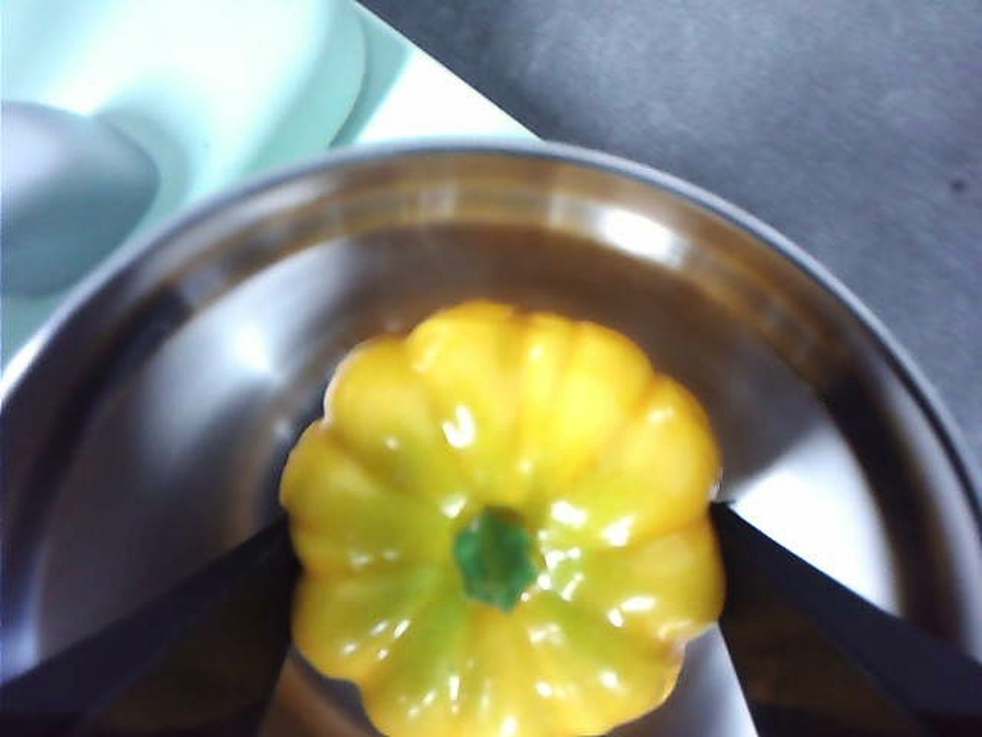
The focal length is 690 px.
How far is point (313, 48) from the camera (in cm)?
15.3
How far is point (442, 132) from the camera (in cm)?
17.6
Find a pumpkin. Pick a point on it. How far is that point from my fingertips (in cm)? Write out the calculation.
Where the fingertips would meet: pixel (508, 532), depth ≈ 12.3 cm
Pumpkin: pixel (504, 513), depth ≈ 9.7 cm
Forward = object depth − fingertip depth = 9.7 − 12.3 = -2.6 cm
Right of the fingertips ≈ -0.1 cm
Down from the fingertips ≈ -0.9 cm
Straight-line distance = √(forward² + right² + down²) = √((-2.6)² + (-0.1)² + (-0.9)²) = 2.8 cm
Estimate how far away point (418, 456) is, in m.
0.100
